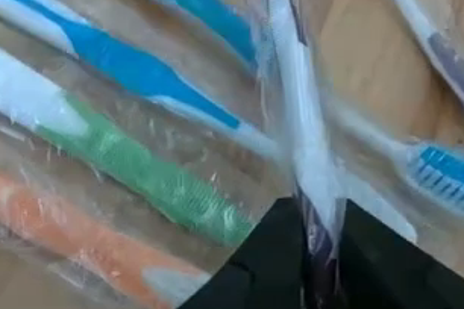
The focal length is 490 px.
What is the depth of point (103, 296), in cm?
11.5
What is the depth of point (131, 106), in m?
0.132
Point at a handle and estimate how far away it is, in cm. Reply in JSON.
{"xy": [188, 200], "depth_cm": 12.3}
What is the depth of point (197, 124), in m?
0.132
